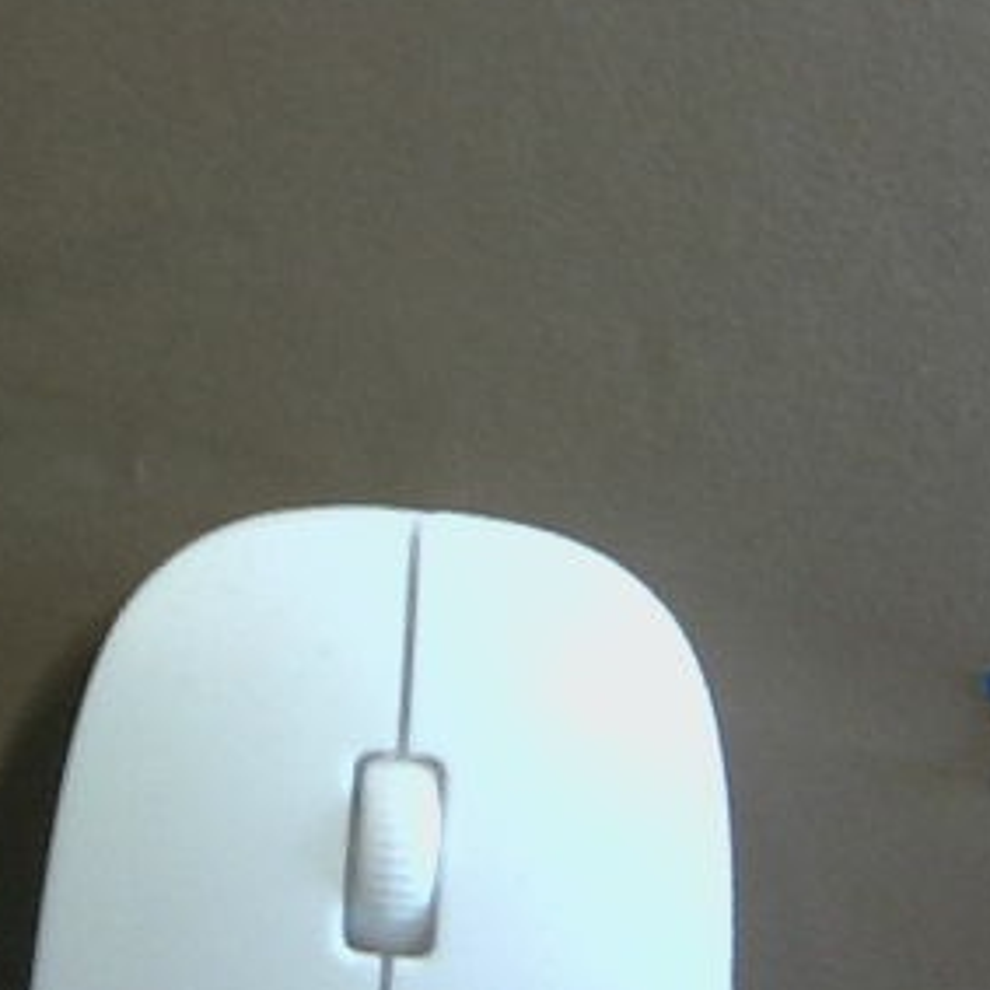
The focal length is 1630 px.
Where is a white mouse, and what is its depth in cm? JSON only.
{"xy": [383, 921], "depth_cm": 12.9}
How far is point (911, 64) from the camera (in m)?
0.152
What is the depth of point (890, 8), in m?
0.152
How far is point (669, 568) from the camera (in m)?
0.152
